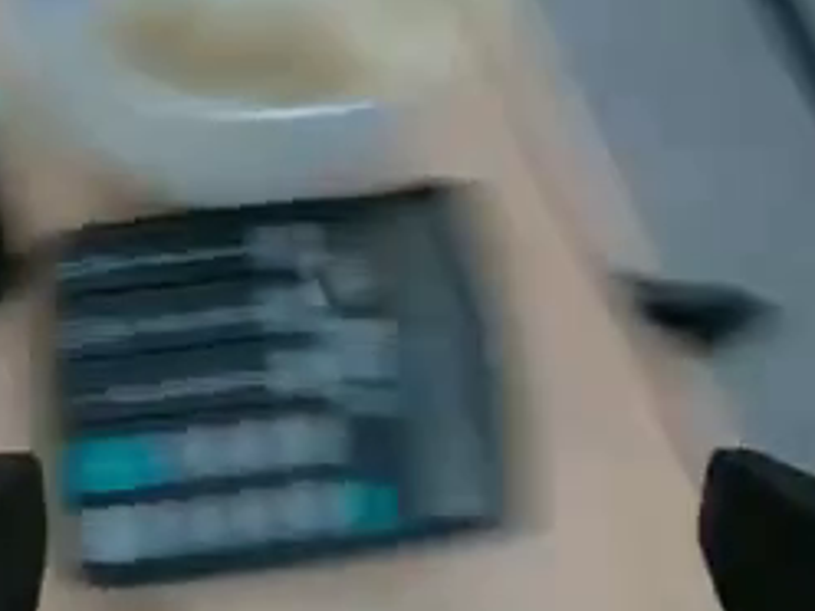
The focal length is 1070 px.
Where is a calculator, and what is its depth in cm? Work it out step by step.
Position in the image: (274, 356)
Endpoints: (58, 410), (499, 360)
Span in pixels = sqrt((499 - 58)^2 + (410 - 360)^2) = 444 px
True span ≈ 13.9 cm
Depth = focal length * true span / span in pixels = 1070 * 13.9 / 444 = 33.5 cm
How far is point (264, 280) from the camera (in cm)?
34.6
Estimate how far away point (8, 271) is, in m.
0.40
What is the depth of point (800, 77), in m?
1.57
